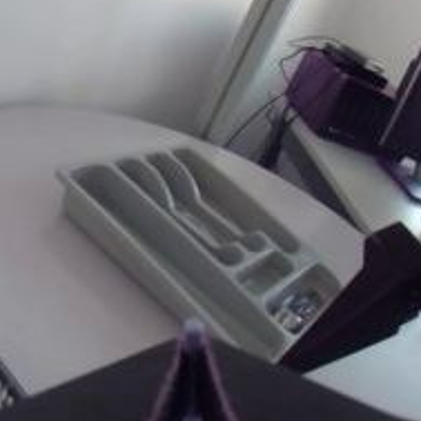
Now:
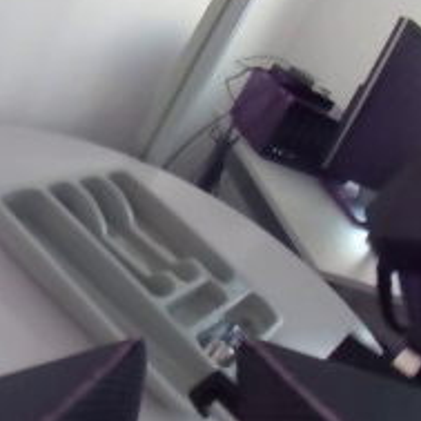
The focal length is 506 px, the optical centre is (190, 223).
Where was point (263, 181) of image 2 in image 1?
[321, 159]
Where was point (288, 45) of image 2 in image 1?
[339, 26]
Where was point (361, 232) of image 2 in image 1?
[419, 209]
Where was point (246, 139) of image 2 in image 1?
[302, 119]
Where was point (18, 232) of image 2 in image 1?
[89, 206]
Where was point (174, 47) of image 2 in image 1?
[228, 31]
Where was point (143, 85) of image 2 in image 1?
[199, 69]
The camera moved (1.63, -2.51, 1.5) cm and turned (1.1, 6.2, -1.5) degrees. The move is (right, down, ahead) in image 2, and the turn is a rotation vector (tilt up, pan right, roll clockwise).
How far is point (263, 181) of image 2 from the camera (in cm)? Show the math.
Match in image 1: (321, 159)
Lens distortion: small
Without the rotation = (321, 159) rotated by (-1.1, -6.2, 1.5) degrees = (265, 173)
Parallax in y = 173 - 181 = -8 px, too small to triangulate
Depth: about 127.9 cm
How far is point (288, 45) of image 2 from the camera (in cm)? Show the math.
Match in image 1: (339, 26)
Lens distortion: too large to triangulate
Depth: about 214.1 cm
